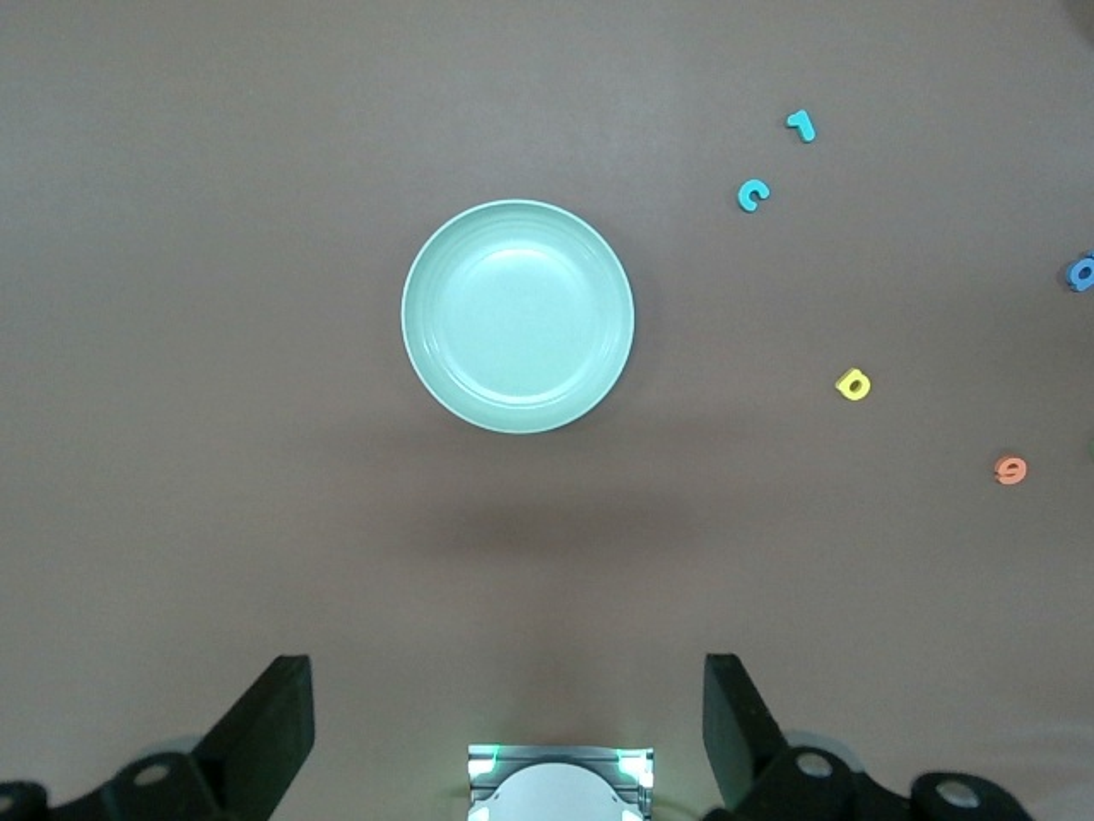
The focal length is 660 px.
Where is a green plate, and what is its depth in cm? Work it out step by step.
Position in the image: (520, 315)
Endpoints: (400, 317), (635, 317)
Size in the image = 635 − 400 = 235 px
Real size ≈ 19.9 cm
Distance = focal length × real size / size in the image = 660 × 19.9 / 235 = 55.9 cm
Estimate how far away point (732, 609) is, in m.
0.65
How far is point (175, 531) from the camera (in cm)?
64.1
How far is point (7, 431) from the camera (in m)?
0.62
